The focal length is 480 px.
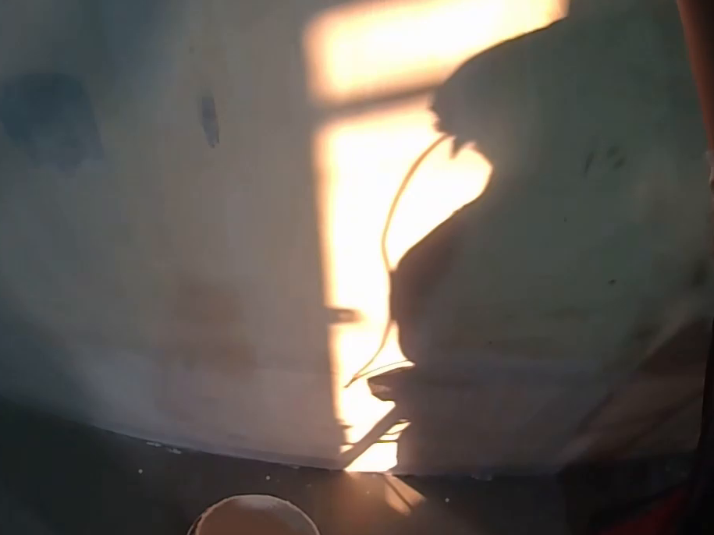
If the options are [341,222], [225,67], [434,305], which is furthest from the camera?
[434,305]

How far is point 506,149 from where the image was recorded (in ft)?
1.892

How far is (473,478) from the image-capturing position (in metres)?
1.467

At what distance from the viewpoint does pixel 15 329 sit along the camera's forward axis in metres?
0.968

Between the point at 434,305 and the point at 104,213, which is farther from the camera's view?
the point at 434,305

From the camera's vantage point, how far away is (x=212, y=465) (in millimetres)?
1532

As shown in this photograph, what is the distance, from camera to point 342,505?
1441 mm

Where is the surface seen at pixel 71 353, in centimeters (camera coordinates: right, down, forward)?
(-69.4, 22.1, 101.4)

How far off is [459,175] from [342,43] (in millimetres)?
227

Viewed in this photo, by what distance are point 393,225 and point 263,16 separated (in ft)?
1.135

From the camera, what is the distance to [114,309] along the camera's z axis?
87.8cm

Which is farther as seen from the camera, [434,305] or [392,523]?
[392,523]

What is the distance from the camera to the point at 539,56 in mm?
478

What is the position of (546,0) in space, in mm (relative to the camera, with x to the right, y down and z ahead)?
(206, -275, 420)

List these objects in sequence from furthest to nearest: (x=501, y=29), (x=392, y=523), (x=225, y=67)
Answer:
(x=392, y=523) > (x=225, y=67) > (x=501, y=29)

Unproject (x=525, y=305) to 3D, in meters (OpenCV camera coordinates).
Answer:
(0.293, 0.068, 0.796)

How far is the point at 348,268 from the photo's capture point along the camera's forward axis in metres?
0.763

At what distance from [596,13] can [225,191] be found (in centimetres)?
53.7

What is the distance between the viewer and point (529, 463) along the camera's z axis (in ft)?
4.428

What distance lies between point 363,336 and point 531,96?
0.540m

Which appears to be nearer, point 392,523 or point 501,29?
point 501,29

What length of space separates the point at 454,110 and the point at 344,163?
159 millimetres

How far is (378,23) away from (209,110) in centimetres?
23.7
